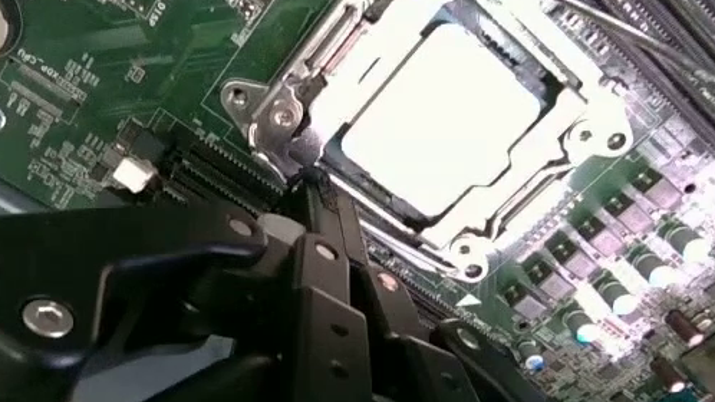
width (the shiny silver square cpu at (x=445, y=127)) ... 4.4 cm
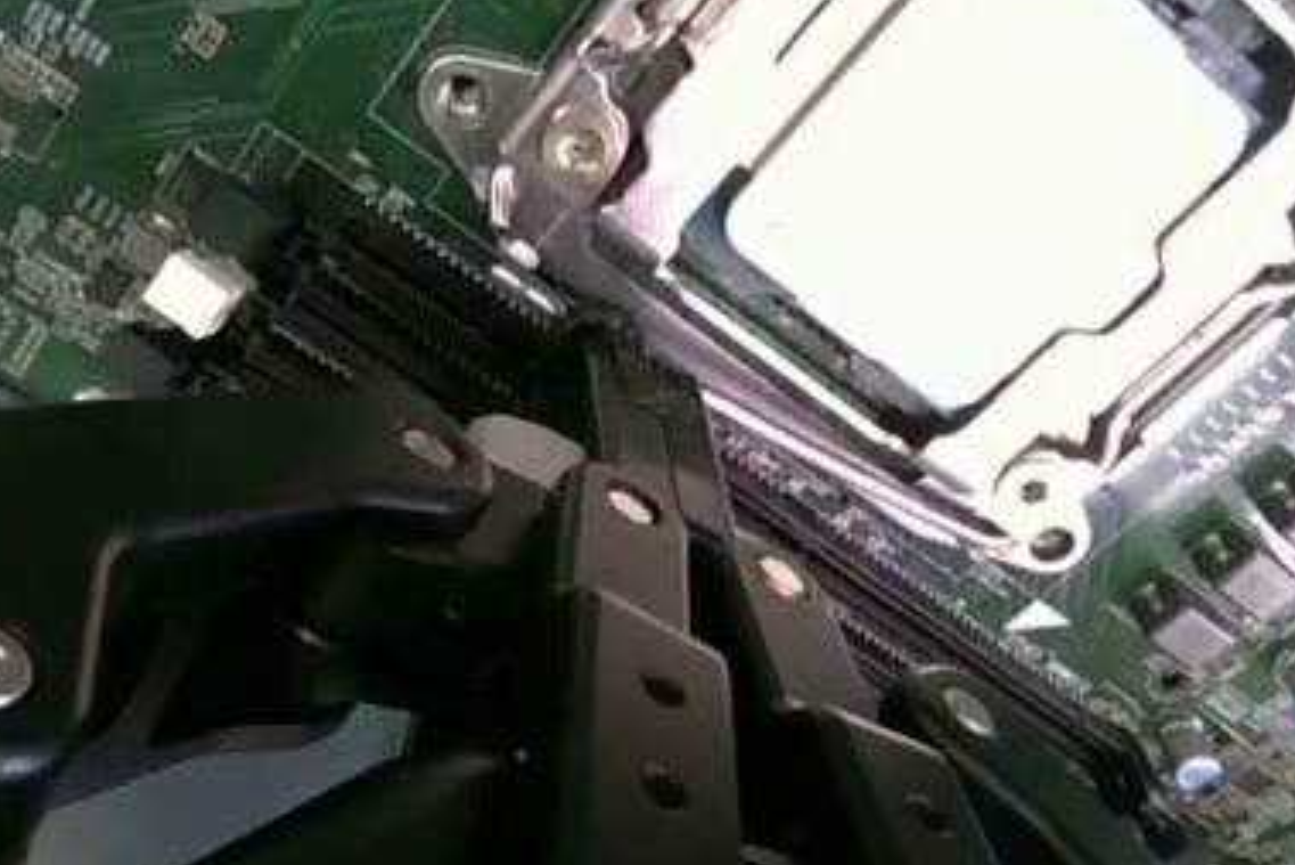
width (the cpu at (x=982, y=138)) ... 4.4 cm
